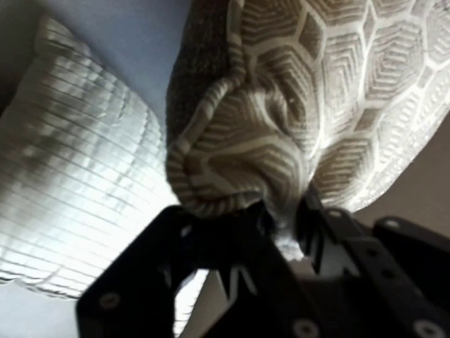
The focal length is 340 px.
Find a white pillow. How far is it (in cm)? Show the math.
Location: (53, 197)
Edges: (3, 282), (125, 85)
Size in pixels = sqrt((125 - 3)^2 + (282 - 85)^2) = 232 px
Real size ≈ 24.1 cm
Depth = focal length * real size / size in pixels = 340 * 24.1 / 232 = 35.3 cm
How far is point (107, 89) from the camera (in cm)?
37.2
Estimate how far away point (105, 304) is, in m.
0.082
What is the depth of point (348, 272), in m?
0.100
